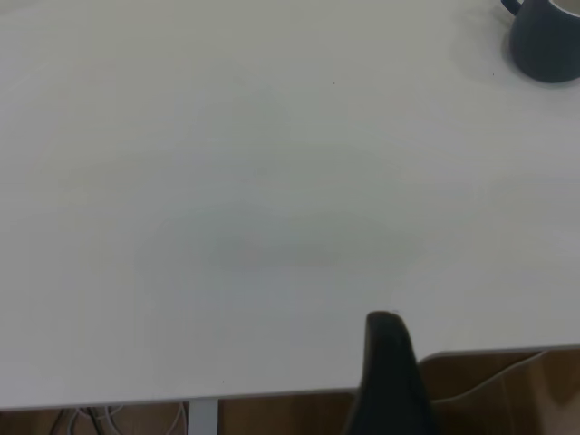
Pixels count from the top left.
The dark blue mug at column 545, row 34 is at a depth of 525 millimetres.
